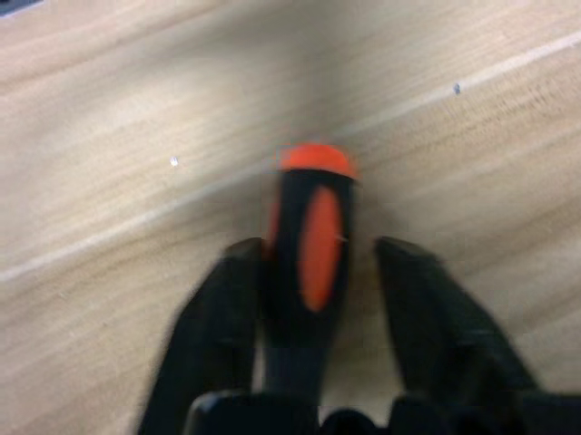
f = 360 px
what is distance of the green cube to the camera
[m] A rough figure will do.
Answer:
No green cube visible.
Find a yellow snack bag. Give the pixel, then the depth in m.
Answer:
Yellow snack bag not visible.
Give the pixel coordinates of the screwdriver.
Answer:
(308, 236)
